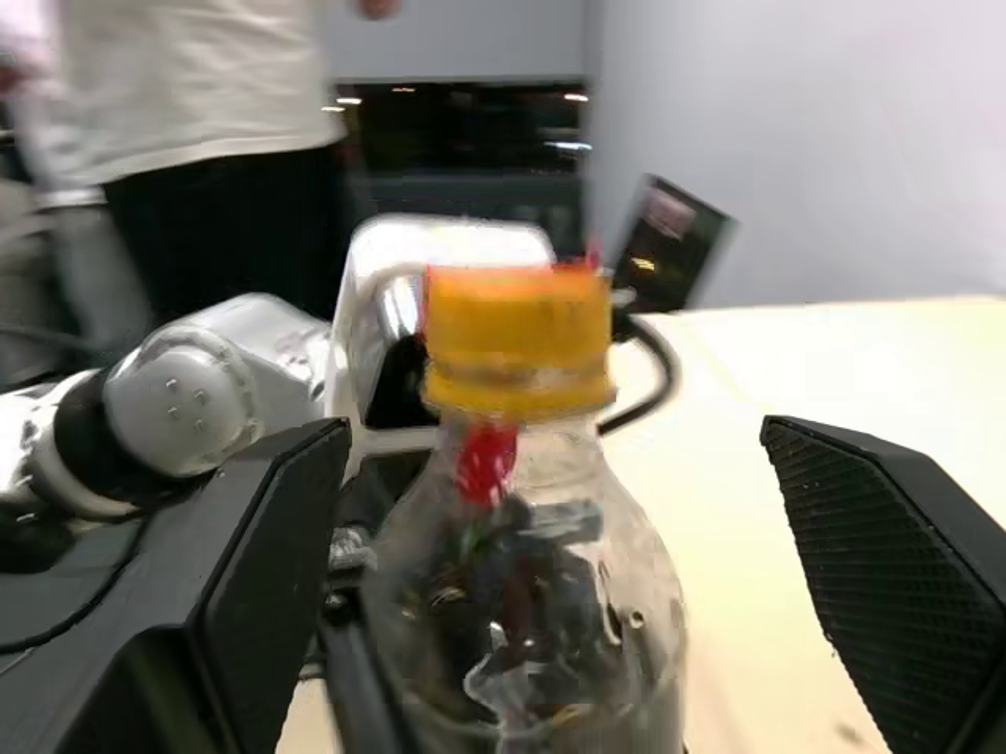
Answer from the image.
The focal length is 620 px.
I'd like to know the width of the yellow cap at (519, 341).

0.026 m.

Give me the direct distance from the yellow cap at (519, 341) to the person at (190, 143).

0.935 m.

